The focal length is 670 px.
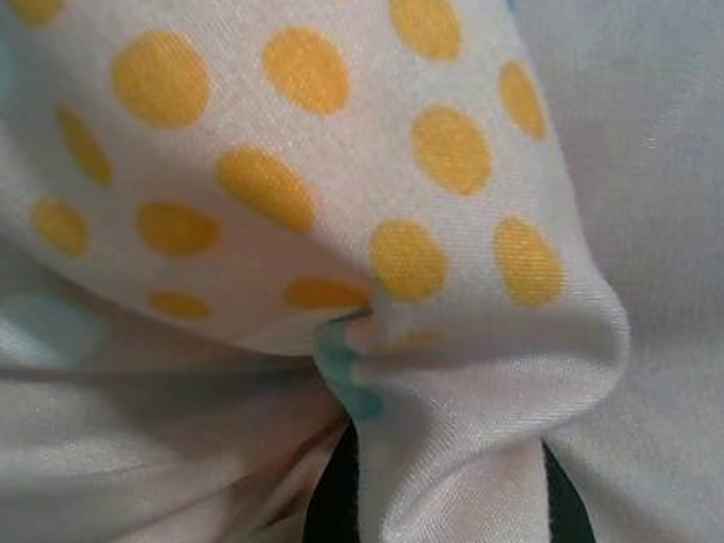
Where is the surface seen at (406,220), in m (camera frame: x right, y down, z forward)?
(0.004, -0.004, 0.055)

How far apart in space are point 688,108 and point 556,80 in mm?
14

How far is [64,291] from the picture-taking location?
0.072 meters

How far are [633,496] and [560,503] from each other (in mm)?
27

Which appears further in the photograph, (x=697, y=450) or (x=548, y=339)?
(x=697, y=450)

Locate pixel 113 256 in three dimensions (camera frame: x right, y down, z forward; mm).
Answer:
(-24, -1, 63)

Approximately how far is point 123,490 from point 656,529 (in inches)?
2.91

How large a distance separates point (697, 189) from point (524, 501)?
0.037 metres

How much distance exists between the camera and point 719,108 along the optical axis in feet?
0.224

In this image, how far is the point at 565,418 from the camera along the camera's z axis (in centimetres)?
6.4

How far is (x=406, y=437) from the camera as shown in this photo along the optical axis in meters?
0.065

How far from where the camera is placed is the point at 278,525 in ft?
0.331

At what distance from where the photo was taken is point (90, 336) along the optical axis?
0.249ft

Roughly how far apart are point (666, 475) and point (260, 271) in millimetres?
66

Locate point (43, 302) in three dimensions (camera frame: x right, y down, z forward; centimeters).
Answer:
(-3.5, 0.3, 7.2)

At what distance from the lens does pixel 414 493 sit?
0.062 m

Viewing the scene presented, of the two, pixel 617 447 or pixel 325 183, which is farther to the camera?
pixel 617 447

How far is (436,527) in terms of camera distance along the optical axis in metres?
0.063

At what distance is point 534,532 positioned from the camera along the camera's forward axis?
66 millimetres

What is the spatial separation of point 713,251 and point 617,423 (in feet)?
0.093
